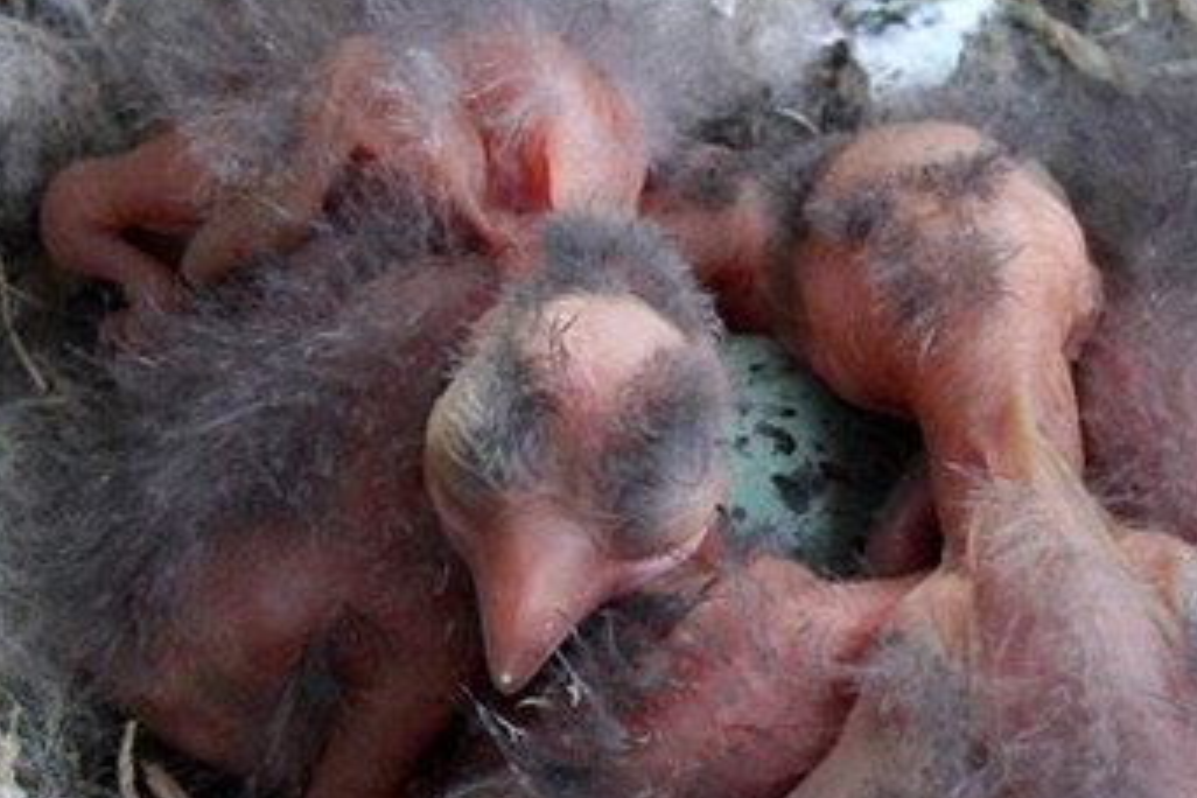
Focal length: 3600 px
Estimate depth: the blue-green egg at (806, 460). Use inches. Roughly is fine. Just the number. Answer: 20
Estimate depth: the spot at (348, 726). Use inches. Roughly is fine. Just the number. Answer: 19
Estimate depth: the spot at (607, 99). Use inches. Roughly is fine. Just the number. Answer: 20
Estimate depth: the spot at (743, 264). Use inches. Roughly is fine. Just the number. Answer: 20
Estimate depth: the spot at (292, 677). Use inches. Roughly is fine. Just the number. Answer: 19
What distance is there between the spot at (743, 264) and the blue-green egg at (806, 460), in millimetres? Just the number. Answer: 30
